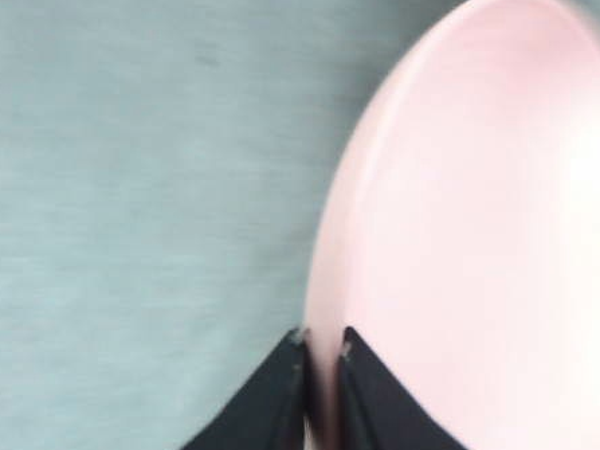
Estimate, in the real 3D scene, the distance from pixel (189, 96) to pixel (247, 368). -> ~0.166 m.
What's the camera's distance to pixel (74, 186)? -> ~0.376 m.
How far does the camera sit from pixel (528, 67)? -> ~0.192 m.
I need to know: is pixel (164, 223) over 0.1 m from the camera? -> Yes.
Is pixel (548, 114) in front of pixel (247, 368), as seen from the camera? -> Yes.
